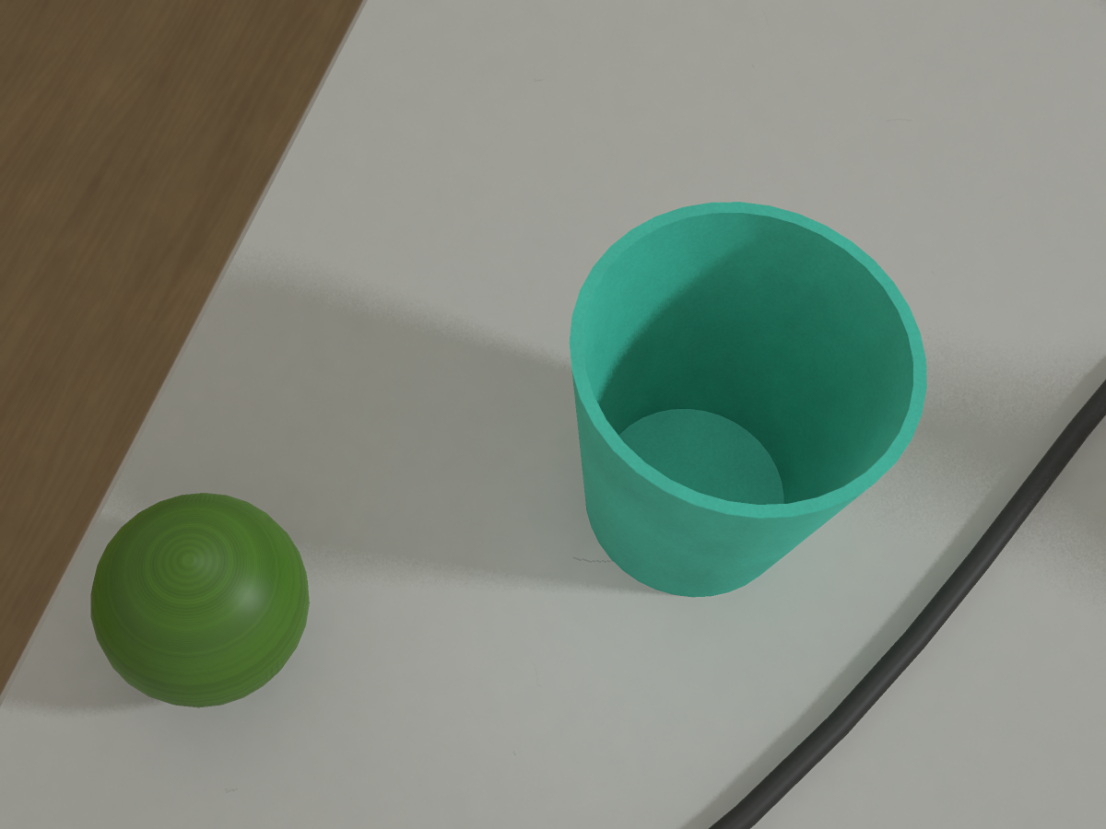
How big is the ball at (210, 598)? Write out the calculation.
Actual size ≈ 4.8 cm
Opposite edges: (91, 605), (308, 594)
Size in the image = √((308 − 91)² + (605 − 594)²) = 217 px
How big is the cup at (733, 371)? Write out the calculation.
Actual size ≈ 8.7 cm
Opposite edges: (584, 491), (874, 259)
Size in the image = √((874 − 584)² + (491 − 259)²) = 371 px
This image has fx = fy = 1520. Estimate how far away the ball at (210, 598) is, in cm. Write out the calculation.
Depth = focal length × actual size / size in the image = 1520 × 4.8 / 217 = 33.6 cm
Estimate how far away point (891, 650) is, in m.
0.384
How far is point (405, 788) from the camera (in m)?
0.363
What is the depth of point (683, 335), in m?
0.385
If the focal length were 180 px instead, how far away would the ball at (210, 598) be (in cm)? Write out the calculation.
Depth = focal length × actual size / size in the image = 180 × 4.8 / 217 = 4.0 cm
